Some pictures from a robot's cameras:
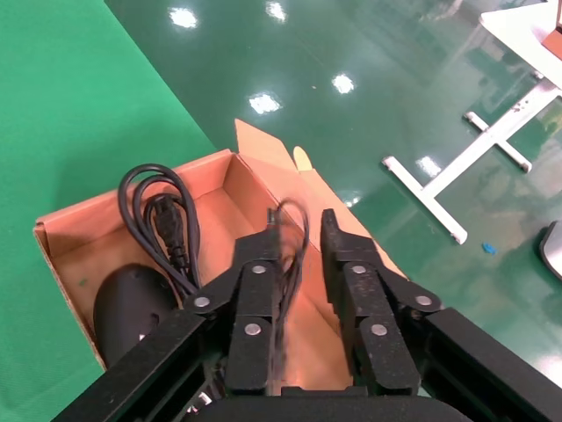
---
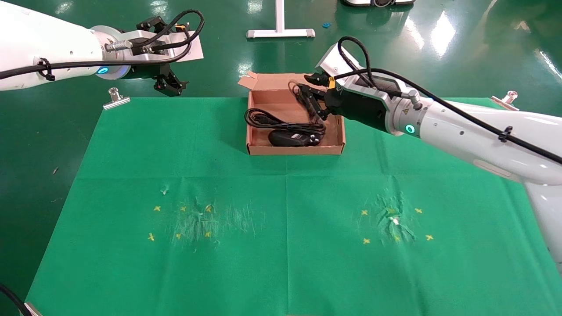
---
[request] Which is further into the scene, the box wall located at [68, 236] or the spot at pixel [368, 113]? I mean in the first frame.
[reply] spot at pixel [368, 113]
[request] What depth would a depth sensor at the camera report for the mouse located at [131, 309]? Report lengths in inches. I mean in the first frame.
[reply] 10.4
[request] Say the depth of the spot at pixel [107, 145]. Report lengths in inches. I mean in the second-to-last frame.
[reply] 15.0
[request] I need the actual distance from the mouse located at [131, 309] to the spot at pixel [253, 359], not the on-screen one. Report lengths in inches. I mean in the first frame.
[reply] 8.4
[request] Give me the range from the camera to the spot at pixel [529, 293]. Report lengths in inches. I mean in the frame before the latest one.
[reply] 67.1
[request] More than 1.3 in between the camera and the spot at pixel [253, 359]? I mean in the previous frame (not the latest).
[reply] Yep
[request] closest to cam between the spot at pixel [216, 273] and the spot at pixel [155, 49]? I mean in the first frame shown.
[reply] spot at pixel [216, 273]
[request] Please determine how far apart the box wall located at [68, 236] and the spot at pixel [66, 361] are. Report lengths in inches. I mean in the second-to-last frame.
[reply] 3.5
